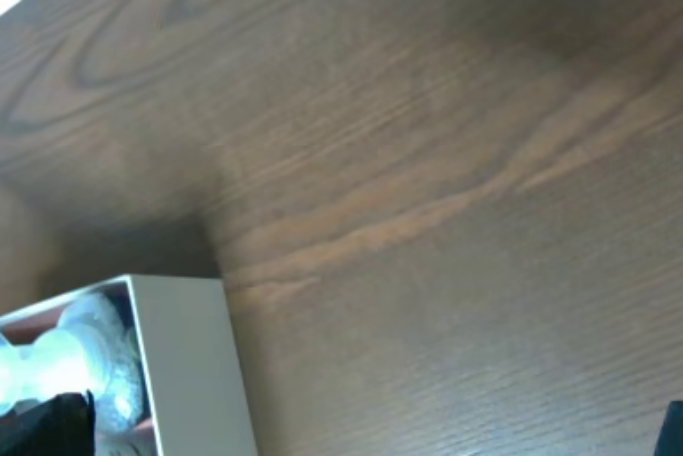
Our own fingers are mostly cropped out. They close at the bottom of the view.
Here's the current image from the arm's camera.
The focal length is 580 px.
Is the container @ [210, 416] still farther away than 10cm along the line the tool tip is pointing? Yes.
What's the horizontal offset of the container @ [210, 416] from the tool tip in this view? Round it. Left 10cm.
